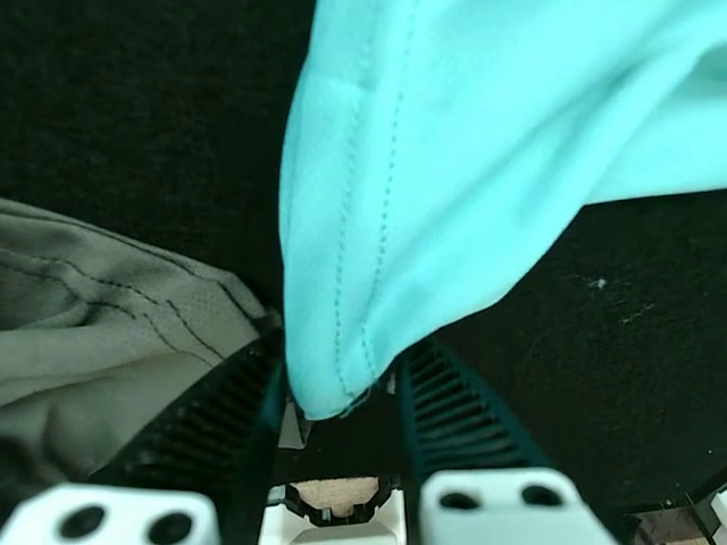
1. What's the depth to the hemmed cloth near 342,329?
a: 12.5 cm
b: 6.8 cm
a
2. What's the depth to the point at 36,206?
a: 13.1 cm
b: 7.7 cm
a
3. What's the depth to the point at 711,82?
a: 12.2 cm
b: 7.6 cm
a
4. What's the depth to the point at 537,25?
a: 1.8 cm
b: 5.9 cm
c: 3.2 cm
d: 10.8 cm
d
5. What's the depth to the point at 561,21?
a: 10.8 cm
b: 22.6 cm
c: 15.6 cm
a
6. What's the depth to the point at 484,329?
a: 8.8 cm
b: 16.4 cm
b
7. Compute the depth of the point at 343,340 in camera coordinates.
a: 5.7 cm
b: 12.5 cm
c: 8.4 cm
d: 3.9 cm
b
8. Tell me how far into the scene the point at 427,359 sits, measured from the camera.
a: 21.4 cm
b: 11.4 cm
b
